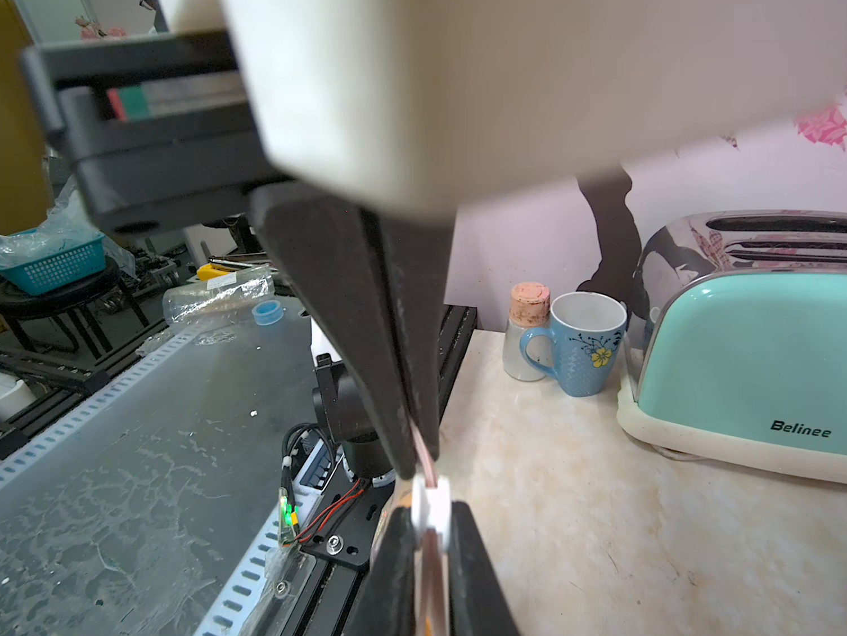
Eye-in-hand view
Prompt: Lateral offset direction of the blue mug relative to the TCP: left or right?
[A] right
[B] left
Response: [A]

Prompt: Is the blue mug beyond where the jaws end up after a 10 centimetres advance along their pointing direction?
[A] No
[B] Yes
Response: [B]

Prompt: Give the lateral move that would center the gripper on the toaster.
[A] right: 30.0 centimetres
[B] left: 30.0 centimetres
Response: [A]

